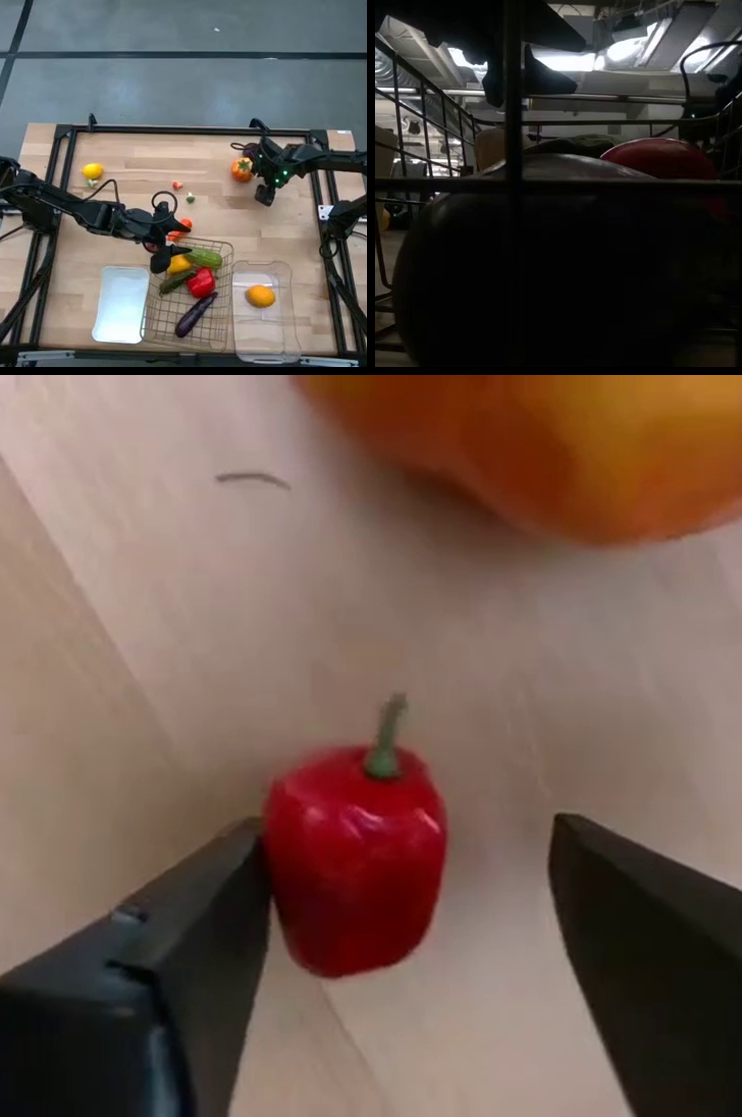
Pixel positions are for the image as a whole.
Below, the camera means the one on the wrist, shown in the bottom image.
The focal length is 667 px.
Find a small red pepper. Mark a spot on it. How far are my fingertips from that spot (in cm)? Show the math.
Where the fingertips would meet: at (401, 860), depth ≈ 10.9 cm
Small red pepper: at (358, 877), depth ≈ 9.1 cm
Ahead = object depth - fingertip depth = 9.1 - 10.9 = -1.8 cm
Right of the fingertips ≈ -0.8 cm
Down from the fingertips ≈ -0.1 cm
Straight-line distance = √(ahead² + right² + down²) = √((-1.8)² + (-0.8)² + (-0.1)²) = 2.0 cm
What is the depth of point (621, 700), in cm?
10.7
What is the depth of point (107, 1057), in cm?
4.9
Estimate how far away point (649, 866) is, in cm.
8.3
